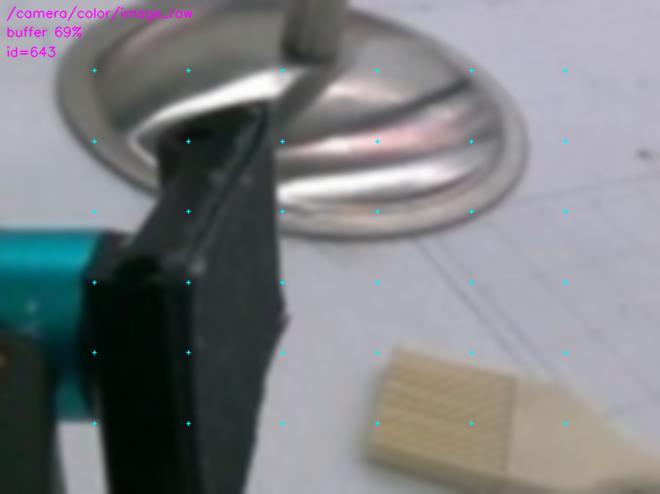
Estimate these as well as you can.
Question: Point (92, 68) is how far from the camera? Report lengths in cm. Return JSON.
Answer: {"value_cm": 32.0}

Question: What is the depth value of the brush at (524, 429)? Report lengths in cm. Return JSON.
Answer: {"value_cm": 23.1}

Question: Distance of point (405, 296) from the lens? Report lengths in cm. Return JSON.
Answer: {"value_cm": 26.5}

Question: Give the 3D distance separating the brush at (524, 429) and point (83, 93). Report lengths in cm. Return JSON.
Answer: {"value_cm": 16.6}

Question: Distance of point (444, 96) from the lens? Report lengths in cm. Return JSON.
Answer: {"value_cm": 33.7}

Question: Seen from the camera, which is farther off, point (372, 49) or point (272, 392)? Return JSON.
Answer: {"value": "point (372, 49)"}

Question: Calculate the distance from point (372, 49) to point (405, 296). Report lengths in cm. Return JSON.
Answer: {"value_cm": 11.1}

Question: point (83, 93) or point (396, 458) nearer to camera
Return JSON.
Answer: {"value": "point (396, 458)"}

